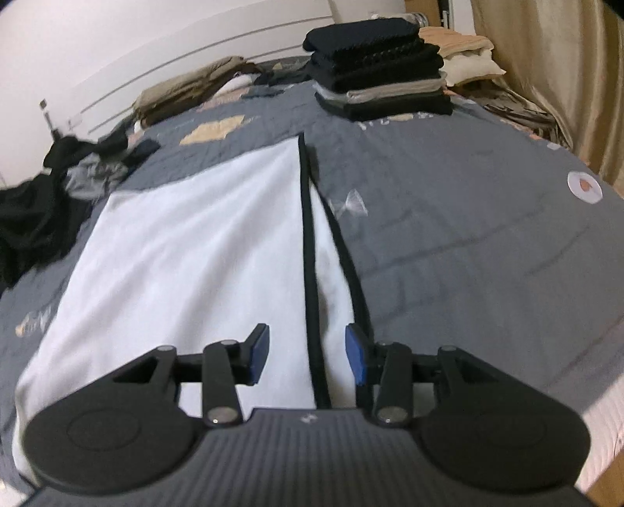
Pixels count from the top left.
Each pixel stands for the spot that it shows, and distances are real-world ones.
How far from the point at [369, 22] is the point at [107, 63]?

About 171.3 cm

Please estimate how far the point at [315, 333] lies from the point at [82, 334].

About 29.5 cm

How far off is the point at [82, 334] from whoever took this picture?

About 27.2 cm

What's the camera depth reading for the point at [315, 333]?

About 22.1 cm

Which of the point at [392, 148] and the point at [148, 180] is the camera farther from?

The point at [148, 180]

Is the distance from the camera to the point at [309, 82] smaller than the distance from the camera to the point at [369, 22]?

No

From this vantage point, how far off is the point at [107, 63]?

About 117.0 cm

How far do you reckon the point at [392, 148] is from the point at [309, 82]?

About 76.0 cm

